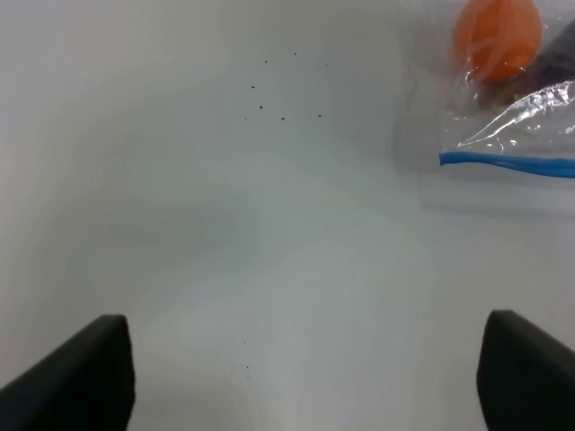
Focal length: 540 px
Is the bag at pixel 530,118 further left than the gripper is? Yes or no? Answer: No
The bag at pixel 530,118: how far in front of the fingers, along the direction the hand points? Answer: 36.0 centimeters
